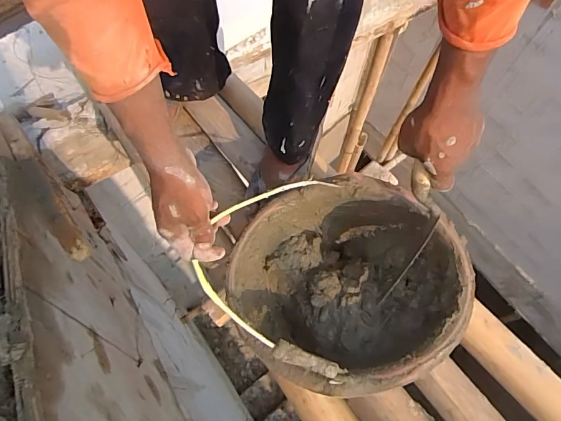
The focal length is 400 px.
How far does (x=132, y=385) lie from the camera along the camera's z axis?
0.555m

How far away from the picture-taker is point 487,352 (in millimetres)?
633

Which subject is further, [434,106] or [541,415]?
[541,415]

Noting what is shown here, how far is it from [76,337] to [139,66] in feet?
1.084

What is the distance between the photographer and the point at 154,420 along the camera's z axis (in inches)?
21.91

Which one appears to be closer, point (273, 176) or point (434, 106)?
point (434, 106)

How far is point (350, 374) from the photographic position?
18.22 inches

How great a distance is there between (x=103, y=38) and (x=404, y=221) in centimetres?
43.6

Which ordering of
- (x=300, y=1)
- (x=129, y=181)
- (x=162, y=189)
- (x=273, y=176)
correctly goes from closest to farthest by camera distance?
(x=162, y=189) → (x=300, y=1) → (x=273, y=176) → (x=129, y=181)

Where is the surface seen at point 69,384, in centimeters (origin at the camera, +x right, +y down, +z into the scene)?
(-20.2, 16.6, 38.3)

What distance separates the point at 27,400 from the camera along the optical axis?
1.046ft

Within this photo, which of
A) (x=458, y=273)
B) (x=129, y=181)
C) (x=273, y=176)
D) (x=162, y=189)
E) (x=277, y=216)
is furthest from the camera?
(x=129, y=181)

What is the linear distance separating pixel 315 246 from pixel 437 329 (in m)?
0.202

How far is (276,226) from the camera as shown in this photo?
1.914 ft

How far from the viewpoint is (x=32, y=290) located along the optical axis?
17.46 inches

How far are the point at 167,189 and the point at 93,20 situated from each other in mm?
155

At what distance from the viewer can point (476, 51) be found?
0.351m

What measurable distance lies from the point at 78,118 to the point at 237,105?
0.452 metres

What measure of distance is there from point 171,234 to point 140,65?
6.55 inches

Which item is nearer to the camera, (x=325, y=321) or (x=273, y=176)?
(x=325, y=321)

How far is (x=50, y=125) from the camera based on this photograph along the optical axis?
3.356 ft

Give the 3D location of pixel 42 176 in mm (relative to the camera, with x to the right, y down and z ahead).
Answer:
(-454, -64, 763)

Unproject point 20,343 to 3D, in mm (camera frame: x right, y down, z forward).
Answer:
(-231, 118, 356)
